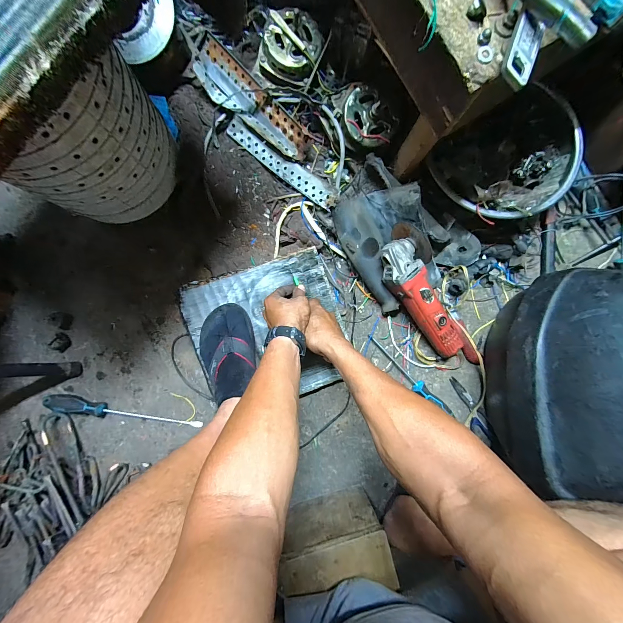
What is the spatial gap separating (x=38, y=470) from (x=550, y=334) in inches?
37.68

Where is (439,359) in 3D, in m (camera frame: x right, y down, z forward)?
(0.280, 0.106, 0.633)

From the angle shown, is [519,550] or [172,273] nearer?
[519,550]

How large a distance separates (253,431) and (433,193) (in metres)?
0.567

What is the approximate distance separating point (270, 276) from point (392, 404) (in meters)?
0.348

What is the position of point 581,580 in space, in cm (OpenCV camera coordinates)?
(17.5, 17.4, 18.7)

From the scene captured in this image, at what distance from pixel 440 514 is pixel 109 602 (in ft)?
0.964

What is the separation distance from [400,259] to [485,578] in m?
0.428

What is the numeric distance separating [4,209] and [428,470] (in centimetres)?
92.5

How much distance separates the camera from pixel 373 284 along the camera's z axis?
589 millimetres

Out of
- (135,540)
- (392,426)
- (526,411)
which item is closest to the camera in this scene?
(135,540)

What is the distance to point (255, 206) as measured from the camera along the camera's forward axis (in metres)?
0.617

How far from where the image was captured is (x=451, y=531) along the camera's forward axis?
10.73 inches

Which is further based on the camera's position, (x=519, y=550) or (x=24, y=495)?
(x=24, y=495)

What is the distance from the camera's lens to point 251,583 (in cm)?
20.4

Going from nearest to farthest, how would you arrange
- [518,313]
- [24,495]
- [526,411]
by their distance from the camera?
[526,411] → [518,313] → [24,495]

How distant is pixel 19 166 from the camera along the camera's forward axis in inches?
13.37

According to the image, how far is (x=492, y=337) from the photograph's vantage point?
605 millimetres

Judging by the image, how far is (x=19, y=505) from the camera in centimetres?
55.7

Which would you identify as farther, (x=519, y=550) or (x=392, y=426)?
(x=392, y=426)

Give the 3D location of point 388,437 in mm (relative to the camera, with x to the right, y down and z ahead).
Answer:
(92, 151, 346)

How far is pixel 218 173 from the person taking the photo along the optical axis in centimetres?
61.5

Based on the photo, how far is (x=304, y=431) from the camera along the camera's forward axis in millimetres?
627
